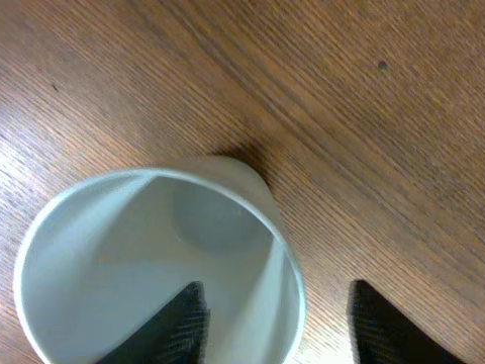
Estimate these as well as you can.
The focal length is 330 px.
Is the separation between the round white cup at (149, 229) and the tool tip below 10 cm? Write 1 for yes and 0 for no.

1

